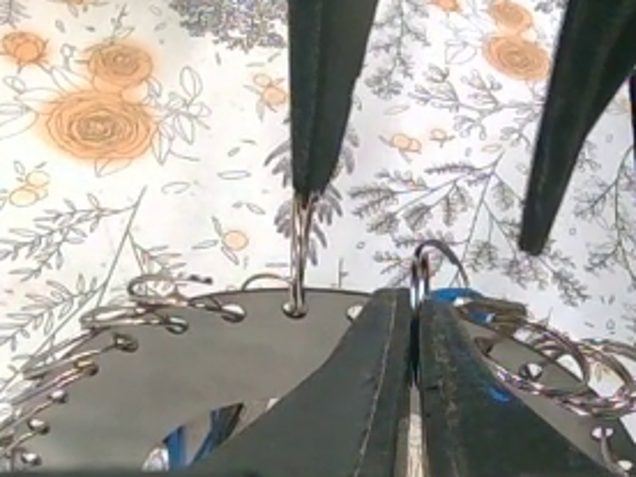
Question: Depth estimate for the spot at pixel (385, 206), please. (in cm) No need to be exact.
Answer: 37 cm

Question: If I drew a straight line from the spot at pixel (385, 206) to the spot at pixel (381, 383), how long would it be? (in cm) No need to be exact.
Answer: 27 cm

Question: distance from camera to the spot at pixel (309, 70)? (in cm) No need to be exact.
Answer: 16 cm

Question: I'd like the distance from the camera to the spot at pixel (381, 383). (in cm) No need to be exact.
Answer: 10 cm

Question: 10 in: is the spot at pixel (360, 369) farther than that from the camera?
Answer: No

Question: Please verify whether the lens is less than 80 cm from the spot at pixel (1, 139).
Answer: Yes

